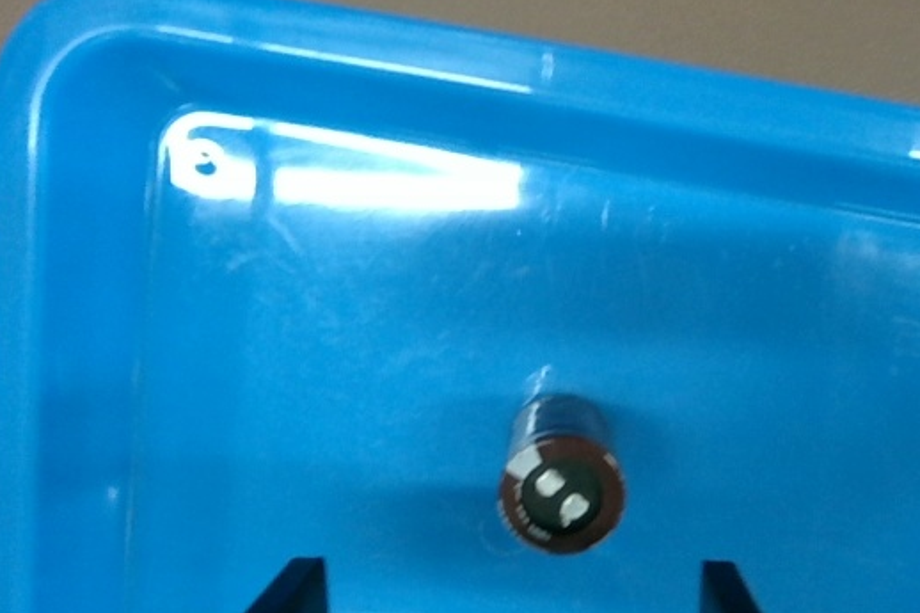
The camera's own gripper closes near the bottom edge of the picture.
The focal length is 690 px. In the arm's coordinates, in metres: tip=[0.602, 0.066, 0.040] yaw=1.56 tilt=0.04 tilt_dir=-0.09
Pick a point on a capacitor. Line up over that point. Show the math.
Capacitor: at (562, 491)
Spot straight below the gripper: (522, 532)
Offset right in the picture ≈ 0.012 m
Offset up in the picture ≈ 0.027 m
Picture right, in the arm's axes = (cos(yaw), sin(yaw)) = (cos(1.56), sin(1.56)) = (0.011, 1.000)
Picture up, in the arm's axes = (-sin(yaw), cos(yaw)) = (-1.000, 0.011)
Move = offset right × picture right + offset up × picture up = 0.012 × (0.011, 1.000) + 0.027 × (-1.000, 0.011) = (-0.027, 0.012) m
Goal = tip + move = (0.602, 0.066) + (-0.027, 0.012) = (0.575, 0.078) m
Length of the move = √((-0.027)² + 0.012²) = 0.030 m
Lined up before the move (within 0.02 m)? 0.030 ≥ 0.02, so no
